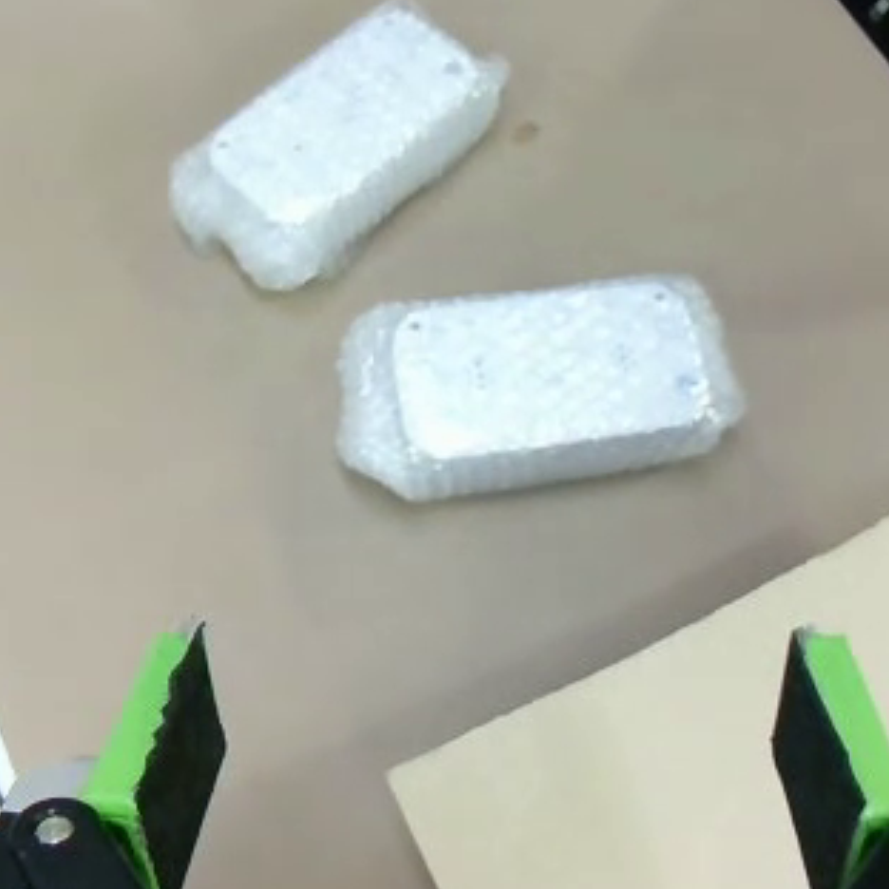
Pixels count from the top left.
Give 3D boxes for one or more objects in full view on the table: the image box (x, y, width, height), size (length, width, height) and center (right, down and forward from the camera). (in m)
- bubble-wrapped white box: [339, 276, 405, 225], [0.170, 0.081, 0.054], [0.040, -0.020, 0.462] m
- bubble-wrapped white box: [171, 0, 336, 291], [0.162, 0.088, 0.053], [-0.052, -0.142, 0.500] m

